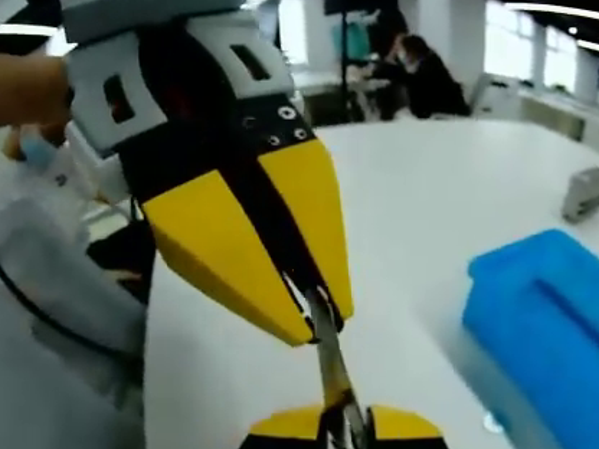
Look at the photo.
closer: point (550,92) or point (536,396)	Point (536,396).
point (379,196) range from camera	37.6 cm.
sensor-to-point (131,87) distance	7.9 cm.
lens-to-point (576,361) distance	13.3 cm.
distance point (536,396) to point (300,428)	15.1 cm.
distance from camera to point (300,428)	8.0 cm.
